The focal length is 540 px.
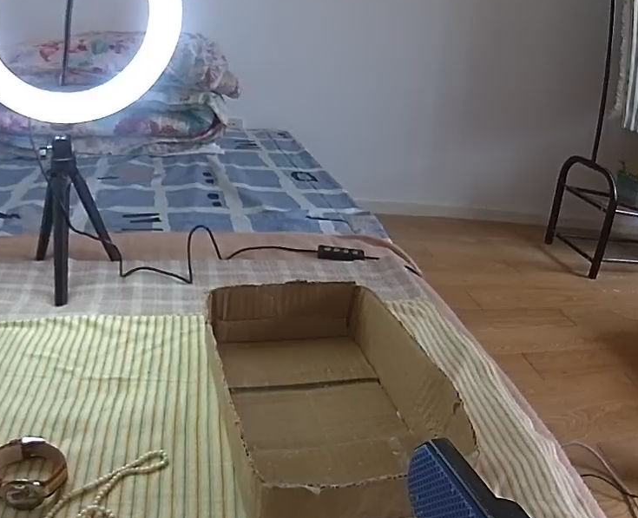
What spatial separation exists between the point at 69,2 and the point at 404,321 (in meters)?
0.521

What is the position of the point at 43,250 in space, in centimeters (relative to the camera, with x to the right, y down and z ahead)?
(-37.4, -1.5, 66.4)

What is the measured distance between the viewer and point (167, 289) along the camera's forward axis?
0.627 metres

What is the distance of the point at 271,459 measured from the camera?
1.268 feet

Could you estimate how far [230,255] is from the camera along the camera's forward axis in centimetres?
73.9

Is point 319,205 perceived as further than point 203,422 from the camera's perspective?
Yes

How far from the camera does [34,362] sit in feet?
1.474

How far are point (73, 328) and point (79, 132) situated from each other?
88.5cm

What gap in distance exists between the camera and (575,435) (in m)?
0.977

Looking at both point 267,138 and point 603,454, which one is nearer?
point 603,454

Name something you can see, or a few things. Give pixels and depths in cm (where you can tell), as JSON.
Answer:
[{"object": "thin pearl strand", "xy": [96, 496]}, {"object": "empty cardboard box", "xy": [326, 396], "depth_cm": 46.8}]

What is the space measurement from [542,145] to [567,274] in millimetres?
639

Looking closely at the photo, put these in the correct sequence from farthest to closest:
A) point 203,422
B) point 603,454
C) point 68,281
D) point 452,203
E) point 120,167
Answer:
point 452,203 > point 120,167 > point 603,454 > point 68,281 > point 203,422

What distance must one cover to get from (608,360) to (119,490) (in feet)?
4.313

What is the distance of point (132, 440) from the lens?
0.384m

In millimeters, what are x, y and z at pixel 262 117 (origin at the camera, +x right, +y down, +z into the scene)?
(-184, -497, 1831)

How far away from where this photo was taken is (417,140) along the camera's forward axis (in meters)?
2.004

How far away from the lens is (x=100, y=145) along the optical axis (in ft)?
4.146
